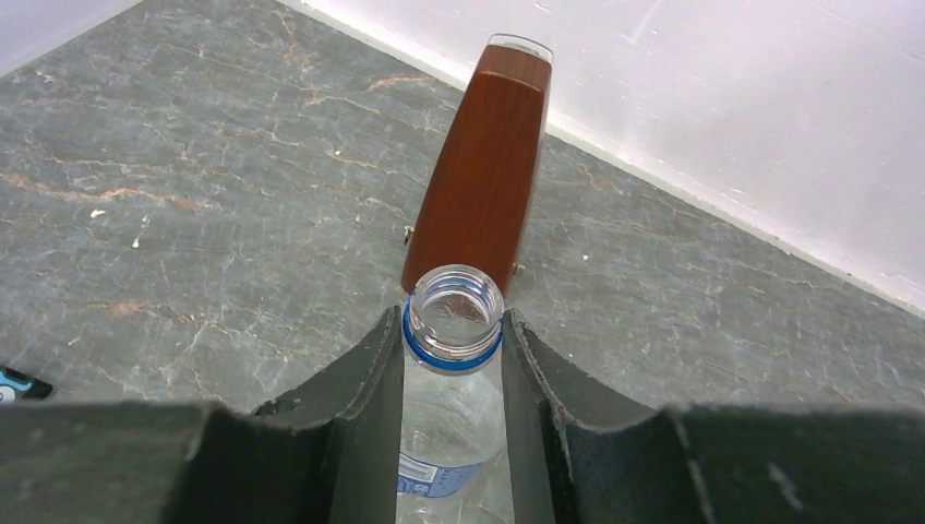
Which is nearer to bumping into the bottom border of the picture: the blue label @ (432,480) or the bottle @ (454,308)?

The blue label.

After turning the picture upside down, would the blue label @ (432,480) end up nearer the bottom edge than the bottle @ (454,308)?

No.

